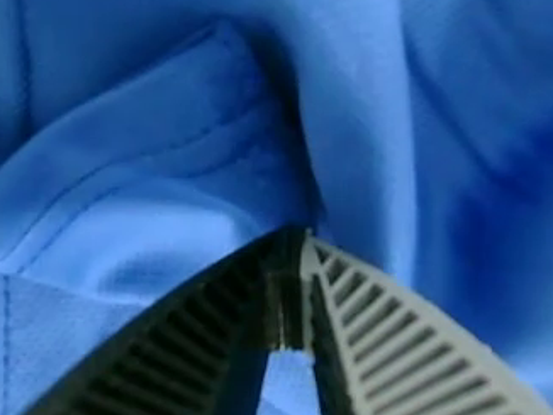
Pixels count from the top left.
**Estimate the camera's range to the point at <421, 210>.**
Roughly 15.6 cm.

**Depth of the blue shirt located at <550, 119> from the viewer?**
The depth is 14.5 cm.

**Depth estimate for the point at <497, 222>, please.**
It's about 15.5 cm away.

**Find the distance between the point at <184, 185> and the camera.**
14.9 cm or so.

